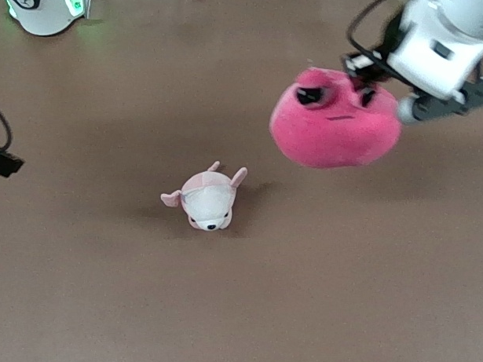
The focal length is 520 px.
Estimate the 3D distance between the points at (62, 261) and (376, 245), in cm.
66.3
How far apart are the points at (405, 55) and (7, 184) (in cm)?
98.3
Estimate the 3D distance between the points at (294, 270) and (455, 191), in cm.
39.3
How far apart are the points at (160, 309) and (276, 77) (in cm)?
59.8
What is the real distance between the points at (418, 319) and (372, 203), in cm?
25.4
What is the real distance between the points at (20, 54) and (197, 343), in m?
0.829
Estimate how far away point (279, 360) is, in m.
1.013
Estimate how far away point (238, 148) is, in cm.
117.8
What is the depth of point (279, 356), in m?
1.016
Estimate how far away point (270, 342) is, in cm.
102.4
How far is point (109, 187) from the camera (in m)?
1.151
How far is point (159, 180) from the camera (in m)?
1.159
